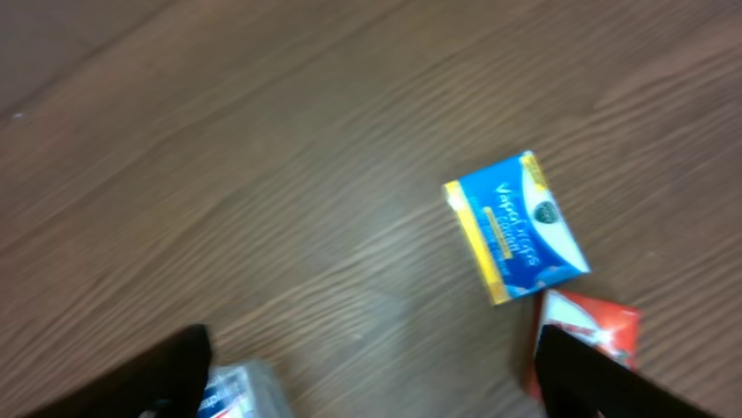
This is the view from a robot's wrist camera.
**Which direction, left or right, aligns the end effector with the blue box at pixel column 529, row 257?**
Right.

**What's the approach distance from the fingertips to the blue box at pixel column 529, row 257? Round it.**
20 centimeters.

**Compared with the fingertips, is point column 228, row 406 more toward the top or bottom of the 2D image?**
Bottom.

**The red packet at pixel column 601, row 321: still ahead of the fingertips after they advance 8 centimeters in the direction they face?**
Yes.

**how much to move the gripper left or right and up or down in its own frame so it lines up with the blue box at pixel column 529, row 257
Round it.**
Right: 13 centimeters; down: 10 centimeters.

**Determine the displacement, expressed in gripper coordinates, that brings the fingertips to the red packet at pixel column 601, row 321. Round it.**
Right: 18 centimeters; down: 13 centimeters; forward: 16 centimeters.

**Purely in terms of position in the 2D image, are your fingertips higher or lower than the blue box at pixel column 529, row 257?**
Lower.

